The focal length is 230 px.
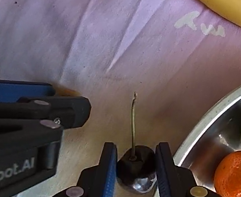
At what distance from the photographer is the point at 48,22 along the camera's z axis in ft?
0.541

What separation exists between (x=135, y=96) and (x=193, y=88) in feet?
0.148

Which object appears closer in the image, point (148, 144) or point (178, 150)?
point (178, 150)

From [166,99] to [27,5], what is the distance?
5.36 inches

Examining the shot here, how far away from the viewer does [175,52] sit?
0.168 m

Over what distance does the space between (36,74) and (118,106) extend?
0.067 meters

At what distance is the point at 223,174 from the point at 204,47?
10.0 cm

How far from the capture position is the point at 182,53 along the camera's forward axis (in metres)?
0.169

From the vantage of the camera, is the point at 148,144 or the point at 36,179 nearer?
the point at 36,179

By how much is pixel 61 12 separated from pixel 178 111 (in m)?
0.119

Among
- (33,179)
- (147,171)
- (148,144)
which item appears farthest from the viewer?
(148,144)

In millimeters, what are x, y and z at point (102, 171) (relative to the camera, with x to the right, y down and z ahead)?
(-8, 33, 99)

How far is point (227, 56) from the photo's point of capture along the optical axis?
170mm

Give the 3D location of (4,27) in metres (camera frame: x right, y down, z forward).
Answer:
(-0.097, -0.057, 0.164)

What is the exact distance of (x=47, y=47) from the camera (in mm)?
164

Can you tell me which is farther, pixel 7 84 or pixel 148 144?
pixel 148 144

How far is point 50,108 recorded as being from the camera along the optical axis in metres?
0.099

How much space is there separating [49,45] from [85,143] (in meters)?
0.078

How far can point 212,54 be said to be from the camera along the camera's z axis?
0.170 m

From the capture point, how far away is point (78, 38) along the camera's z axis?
0.164m

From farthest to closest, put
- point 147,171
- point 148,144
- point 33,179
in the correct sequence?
point 148,144, point 147,171, point 33,179

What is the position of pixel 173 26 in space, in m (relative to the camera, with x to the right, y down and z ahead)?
(0.042, -0.056, 0.170)

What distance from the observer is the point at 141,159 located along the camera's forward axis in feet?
0.400
